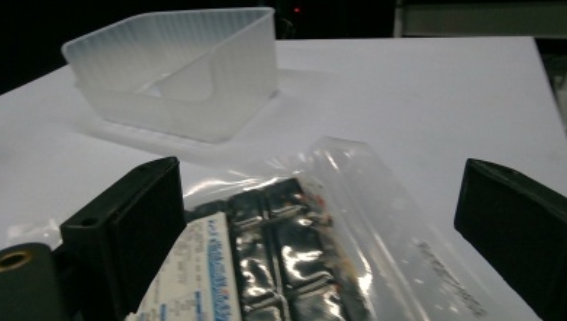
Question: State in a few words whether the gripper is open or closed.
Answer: It is open.

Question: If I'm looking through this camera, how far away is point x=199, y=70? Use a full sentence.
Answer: Point x=199, y=70 is at a depth of 34.1 centimeters.

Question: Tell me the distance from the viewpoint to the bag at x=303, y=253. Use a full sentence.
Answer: From the viewpoint of this photo, the bag at x=303, y=253 is 18.0 centimeters away.

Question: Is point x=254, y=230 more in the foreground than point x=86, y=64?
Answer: Yes

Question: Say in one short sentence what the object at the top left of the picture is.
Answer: It is an empty, translucent plastic tray with ribbed sides.

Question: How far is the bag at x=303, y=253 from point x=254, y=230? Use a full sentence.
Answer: The segment joining the bag at x=303, y=253 and point x=254, y=230 has a length of 3.6 centimeters.

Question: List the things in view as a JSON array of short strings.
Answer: ["translucent plastic tray", "clear plastic package with dark segmented contents", "white label with blue print", "white table", "black gripper fingers"]

